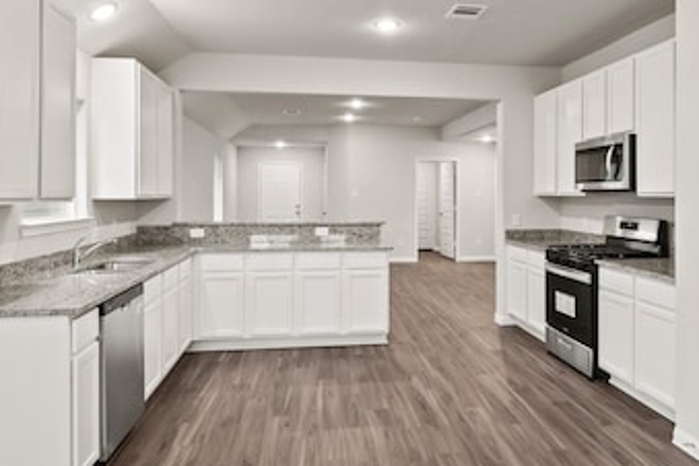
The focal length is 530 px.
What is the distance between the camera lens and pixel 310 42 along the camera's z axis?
4.58 m

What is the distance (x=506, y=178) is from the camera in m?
5.26

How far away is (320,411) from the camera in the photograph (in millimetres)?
3454

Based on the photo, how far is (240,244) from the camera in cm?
514

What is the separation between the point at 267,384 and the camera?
13.1 ft

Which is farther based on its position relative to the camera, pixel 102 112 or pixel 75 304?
pixel 102 112

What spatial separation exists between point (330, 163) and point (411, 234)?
2062 millimetres

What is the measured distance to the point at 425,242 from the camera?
1183 cm

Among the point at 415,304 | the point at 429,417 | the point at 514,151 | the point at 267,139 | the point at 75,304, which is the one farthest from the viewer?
the point at 267,139

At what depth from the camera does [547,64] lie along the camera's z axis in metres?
5.18

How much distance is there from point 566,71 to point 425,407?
3.72 metres

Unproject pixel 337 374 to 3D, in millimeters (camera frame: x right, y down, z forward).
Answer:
(-66, 1053, 4153)

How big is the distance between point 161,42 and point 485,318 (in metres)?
4.18

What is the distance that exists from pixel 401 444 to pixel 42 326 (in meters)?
1.84

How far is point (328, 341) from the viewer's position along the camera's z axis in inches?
192

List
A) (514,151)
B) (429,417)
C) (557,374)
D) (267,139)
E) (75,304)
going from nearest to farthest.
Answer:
1. (75,304)
2. (429,417)
3. (557,374)
4. (514,151)
5. (267,139)

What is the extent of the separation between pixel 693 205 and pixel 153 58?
14.1 feet

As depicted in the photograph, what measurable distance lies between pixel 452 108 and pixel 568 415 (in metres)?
5.07

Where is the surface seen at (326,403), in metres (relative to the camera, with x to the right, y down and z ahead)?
(-0.12, 1.09, 3.59)

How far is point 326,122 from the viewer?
9.75 m

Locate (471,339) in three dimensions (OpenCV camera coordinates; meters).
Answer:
(1.17, 0.98, 5.00)

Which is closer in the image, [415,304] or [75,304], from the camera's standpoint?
[75,304]

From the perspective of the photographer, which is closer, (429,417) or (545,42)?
(429,417)
